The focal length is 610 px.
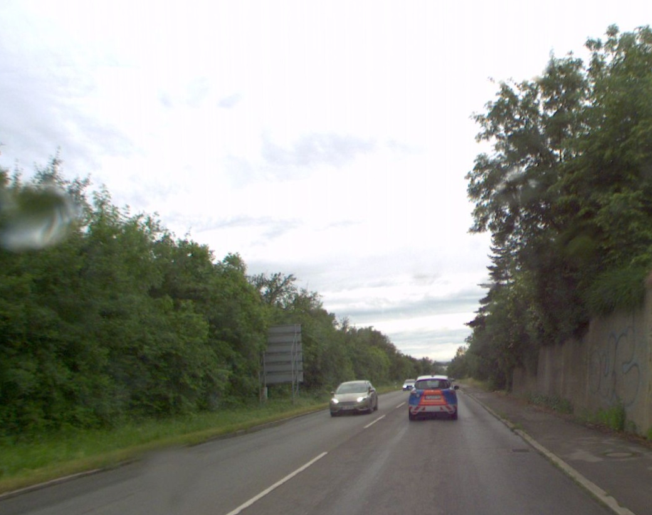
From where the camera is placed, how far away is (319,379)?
173ft

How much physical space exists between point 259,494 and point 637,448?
6.75m

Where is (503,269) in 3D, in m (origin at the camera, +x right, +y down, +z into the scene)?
(14.52, 0.88, 47.90)

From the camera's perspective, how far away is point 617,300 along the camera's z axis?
12888 millimetres

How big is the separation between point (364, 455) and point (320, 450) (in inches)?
59.2

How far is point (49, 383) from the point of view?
1860 cm

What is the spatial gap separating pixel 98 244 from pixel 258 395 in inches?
796

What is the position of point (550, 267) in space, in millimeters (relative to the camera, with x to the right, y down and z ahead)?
(6720, 219, 17471)

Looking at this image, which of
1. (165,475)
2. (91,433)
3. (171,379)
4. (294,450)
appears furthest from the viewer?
(171,379)

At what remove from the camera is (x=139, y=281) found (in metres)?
24.1

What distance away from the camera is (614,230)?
44.6 feet

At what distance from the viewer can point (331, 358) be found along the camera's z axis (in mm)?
54520

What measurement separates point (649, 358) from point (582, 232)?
4.60 meters

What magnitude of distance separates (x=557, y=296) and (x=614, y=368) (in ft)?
16.3

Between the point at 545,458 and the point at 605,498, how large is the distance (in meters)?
3.71

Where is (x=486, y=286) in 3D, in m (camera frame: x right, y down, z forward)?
(13.53, 2.27, 49.59)

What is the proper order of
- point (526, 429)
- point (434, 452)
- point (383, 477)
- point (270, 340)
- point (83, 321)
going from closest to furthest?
point (383, 477) < point (434, 452) < point (526, 429) < point (83, 321) < point (270, 340)

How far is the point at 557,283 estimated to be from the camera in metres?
18.1

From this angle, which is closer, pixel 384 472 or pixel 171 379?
pixel 384 472

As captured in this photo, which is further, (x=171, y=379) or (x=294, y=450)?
(x=171, y=379)

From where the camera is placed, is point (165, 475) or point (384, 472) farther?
point (165, 475)

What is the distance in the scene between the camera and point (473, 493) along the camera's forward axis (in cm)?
718

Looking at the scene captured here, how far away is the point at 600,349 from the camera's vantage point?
48.9ft
